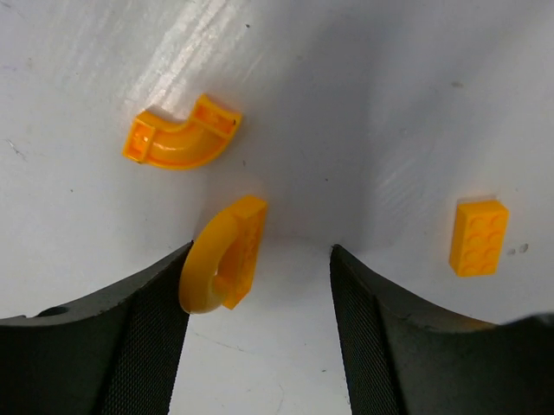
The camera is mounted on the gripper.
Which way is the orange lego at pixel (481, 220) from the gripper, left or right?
Right.
